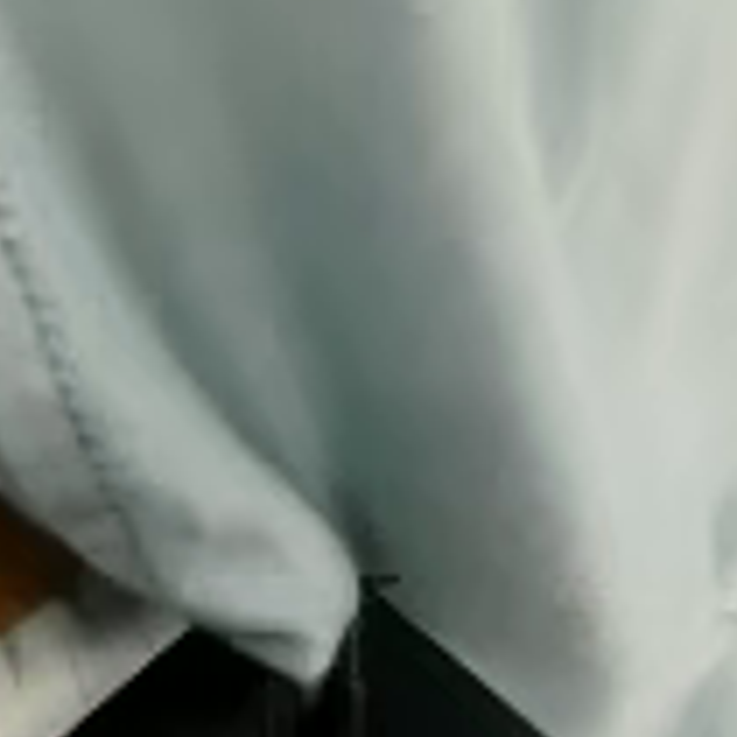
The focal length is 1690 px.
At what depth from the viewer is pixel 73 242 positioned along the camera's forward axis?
0.451 feet

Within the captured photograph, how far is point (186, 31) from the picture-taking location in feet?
0.45

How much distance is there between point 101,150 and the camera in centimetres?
13.8

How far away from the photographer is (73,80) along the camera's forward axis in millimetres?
133

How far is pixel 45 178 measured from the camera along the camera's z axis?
13.4 cm

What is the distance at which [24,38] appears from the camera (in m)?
0.13
